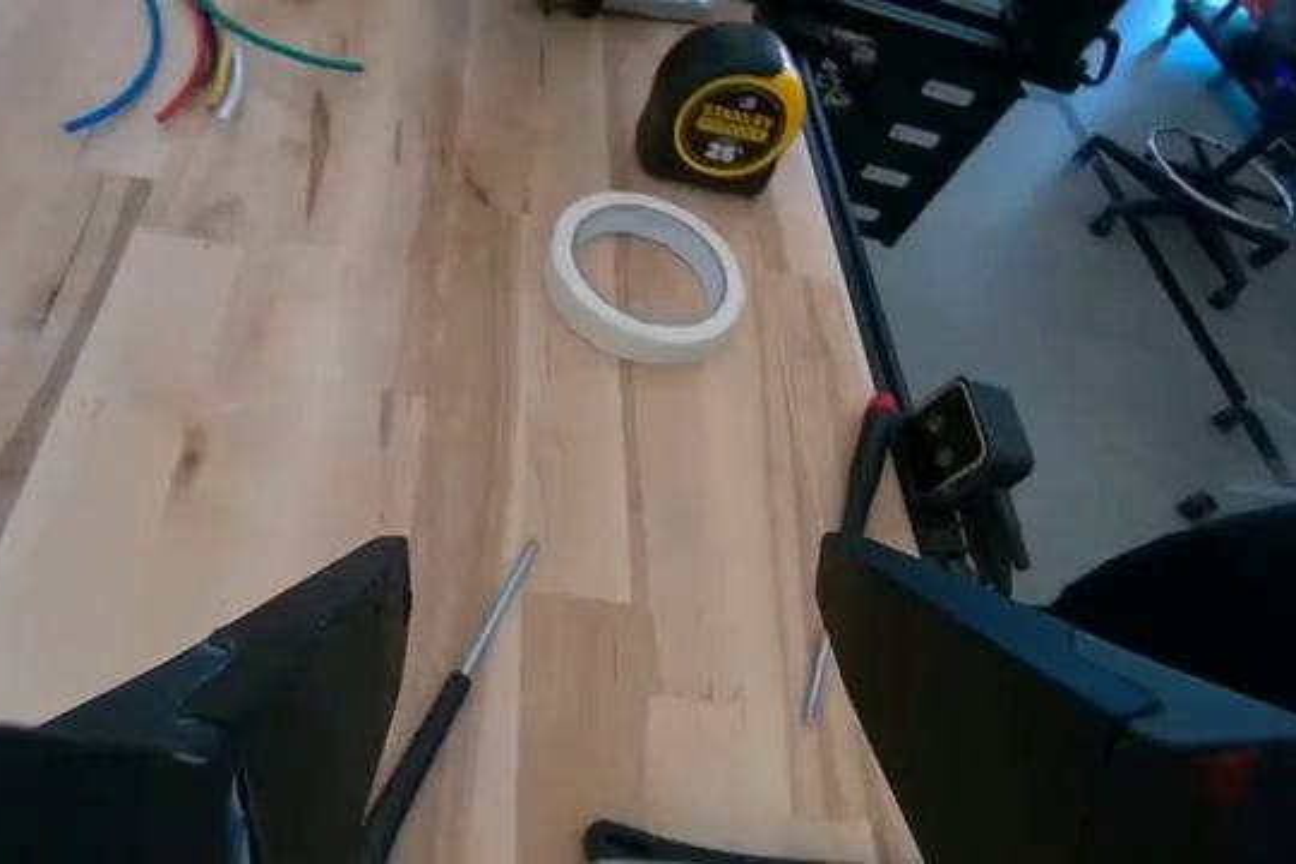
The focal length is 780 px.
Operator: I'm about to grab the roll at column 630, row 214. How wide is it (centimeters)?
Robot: 9.5 centimeters.
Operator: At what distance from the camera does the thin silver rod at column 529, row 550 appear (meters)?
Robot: 0.301 meters.
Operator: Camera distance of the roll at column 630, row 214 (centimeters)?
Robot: 40.5 centimeters.
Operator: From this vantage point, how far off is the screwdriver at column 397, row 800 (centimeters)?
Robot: 23.8 centimeters.
